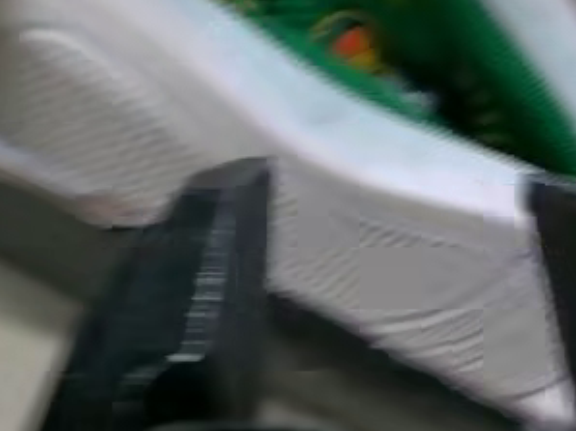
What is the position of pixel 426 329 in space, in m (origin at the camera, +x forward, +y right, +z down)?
(0.146, 0.027, 0.022)

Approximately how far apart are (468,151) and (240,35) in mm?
50

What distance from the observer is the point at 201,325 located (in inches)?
2.71

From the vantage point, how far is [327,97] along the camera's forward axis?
14.5cm

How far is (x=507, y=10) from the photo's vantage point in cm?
16.2

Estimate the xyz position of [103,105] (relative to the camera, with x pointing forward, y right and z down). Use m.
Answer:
(0.136, -0.032, -0.020)

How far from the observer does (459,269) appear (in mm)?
144

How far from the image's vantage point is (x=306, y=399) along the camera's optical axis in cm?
17.8

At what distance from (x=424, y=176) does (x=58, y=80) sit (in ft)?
0.22

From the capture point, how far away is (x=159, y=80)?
0.13 meters

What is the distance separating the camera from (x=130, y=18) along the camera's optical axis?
0.13m

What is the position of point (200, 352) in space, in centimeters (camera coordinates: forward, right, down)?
(6.7, -0.7, 1.2)

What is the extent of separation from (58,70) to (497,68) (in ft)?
0.31

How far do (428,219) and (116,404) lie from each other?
8.5cm

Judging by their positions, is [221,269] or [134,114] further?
[134,114]

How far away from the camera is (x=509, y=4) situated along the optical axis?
162 millimetres

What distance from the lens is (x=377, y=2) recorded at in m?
0.17

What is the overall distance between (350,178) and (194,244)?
0.06m

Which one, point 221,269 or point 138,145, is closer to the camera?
point 221,269
